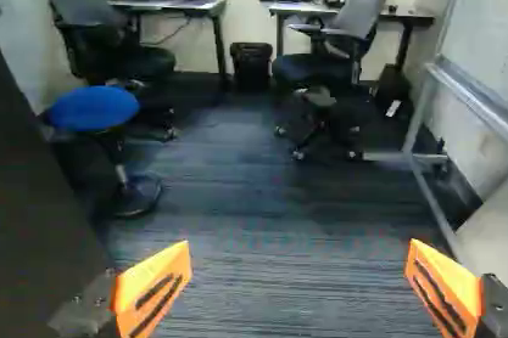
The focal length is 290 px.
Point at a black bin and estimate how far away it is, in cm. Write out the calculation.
Location: (250, 55)
Endpoints: (251, 43), (251, 91)
Span in the image = 91 - 43 = 48 px
Physical span ≈ 41.6 cm
Depth = focal length · physical span / span in the image = 290 · 41.6 / 48 = 251.3 cm
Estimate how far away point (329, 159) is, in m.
1.91
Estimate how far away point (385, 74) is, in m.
2.69
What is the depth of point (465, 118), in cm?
164.7
